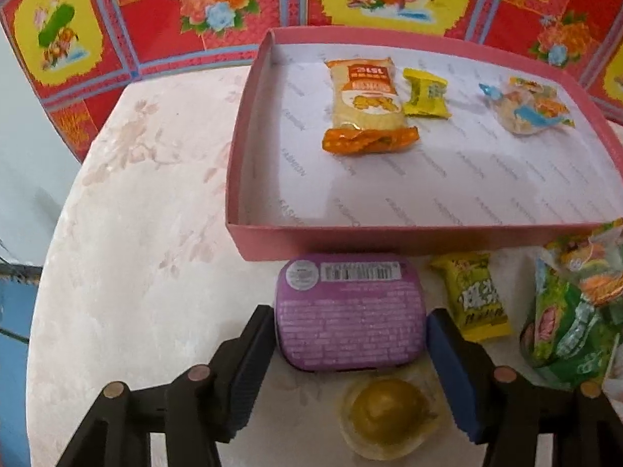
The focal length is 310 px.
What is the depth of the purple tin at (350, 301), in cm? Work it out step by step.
Physical size ≈ 4.5 cm
Endpoints: (350, 253), (350, 370)
Apparent size = 370 − 253 = 117 px
Distance from the camera = focal length × physical size / apparent size = 310 × 4.5 / 117 = 11.9 cm
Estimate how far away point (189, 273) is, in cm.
13.0
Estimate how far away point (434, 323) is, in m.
0.105
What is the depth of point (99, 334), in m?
0.107
